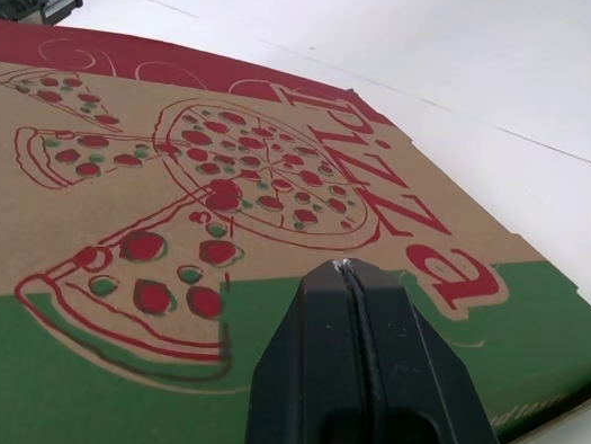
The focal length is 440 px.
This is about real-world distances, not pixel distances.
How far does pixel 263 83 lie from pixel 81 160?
118mm

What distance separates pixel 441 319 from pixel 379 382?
2.77 inches

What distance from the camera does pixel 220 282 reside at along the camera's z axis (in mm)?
110

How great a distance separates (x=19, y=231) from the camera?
0.102 metres

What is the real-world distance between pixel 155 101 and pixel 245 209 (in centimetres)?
6.6

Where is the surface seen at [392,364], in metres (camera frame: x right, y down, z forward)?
(0.014, 0.020, 0.062)

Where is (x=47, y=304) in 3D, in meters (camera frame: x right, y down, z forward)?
(-0.051, 0.017, 0.091)

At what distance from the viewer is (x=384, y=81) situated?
373mm

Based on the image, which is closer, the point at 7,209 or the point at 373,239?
the point at 7,209

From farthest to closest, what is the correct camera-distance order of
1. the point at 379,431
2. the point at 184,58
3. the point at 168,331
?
the point at 184,58, the point at 168,331, the point at 379,431

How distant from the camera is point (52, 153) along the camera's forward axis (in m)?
0.128

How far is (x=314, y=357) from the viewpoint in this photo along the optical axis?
0.063 metres

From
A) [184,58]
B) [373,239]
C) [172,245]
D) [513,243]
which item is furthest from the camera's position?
[184,58]

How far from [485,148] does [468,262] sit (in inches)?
6.69

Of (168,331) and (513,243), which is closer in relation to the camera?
(168,331)

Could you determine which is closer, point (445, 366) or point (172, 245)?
point (445, 366)

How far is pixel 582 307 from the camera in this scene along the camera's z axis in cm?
15.3

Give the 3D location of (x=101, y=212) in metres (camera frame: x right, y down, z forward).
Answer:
(-0.050, -0.002, 0.116)

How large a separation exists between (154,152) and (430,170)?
131 millimetres

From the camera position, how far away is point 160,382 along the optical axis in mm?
85

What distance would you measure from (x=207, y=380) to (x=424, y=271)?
0.267 ft

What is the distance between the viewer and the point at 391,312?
71 mm

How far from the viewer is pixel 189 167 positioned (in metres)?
0.145
